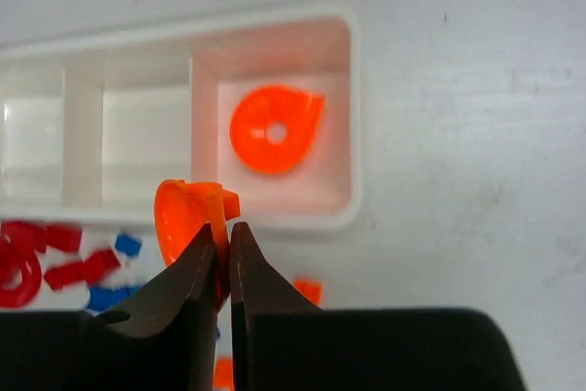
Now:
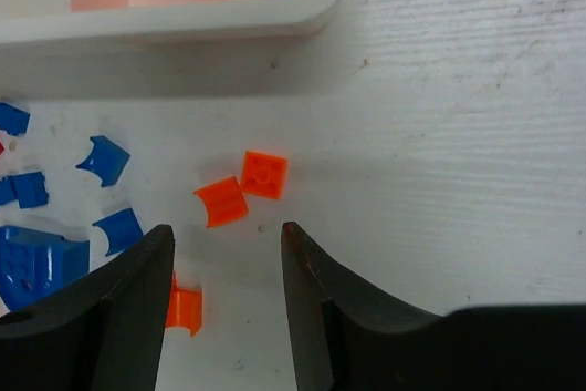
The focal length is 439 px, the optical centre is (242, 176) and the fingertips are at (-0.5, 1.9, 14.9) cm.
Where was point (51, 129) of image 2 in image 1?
[156, 255]
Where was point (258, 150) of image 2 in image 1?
[303, 275]
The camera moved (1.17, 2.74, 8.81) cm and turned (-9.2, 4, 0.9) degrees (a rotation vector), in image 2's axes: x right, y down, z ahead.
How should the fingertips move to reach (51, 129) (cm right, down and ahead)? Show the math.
In image 1: (156, 255)
Lens distortion: small
With the camera's turn undone = (156, 255) rotated by (9.2, -4, -0.9) degrees = (126, 186)
Disparity in x = 126 − 51 = 75 px
Pixels from centre = 126 − 242 = -116 px
Depth = (focal length × move right − pixels from centre × move ahead) ÷ disparity = (439 × 1.17 − (-116) × 8.81) ÷ 75 = (513.63 − (-1021.96)) ÷ 75 = 1535.59 ÷ 75 = 20.5 cm
Right of the camera = (x − centre x) × depth ÷ focal length = (51 − 242) × 20.5 ÷ 439 = -8.9 cm
Down from the camera = (y − centre y) × depth ÷ focal length = (129 − 176) × 20.5 ÷ 439 = -2.2 cm
Offset = (right, down, depth) − fingertips = (-8.9, -2.2, 20.5) − (-0.5, 1.9, 14.9) = (-8.4, -4.1, 5.6) cm
Between the fingers? no
